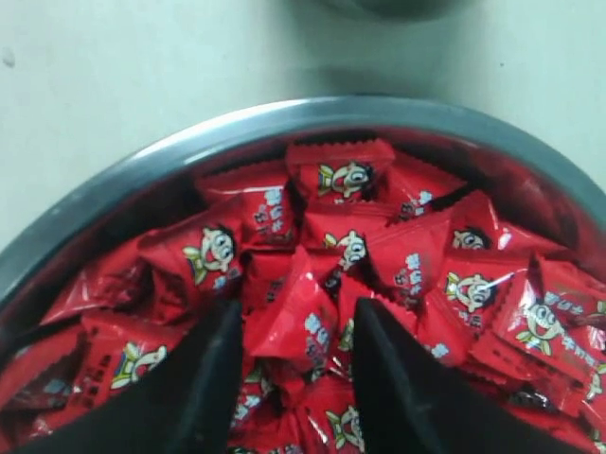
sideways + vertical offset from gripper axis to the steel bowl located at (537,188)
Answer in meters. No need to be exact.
0.07 to the right / 0.03 up
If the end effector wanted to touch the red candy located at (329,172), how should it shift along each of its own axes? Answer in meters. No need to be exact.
0.01 to the right / 0.04 up / 0.02 forward
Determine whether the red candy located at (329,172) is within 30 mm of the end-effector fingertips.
no
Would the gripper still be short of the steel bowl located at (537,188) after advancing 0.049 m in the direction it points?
no
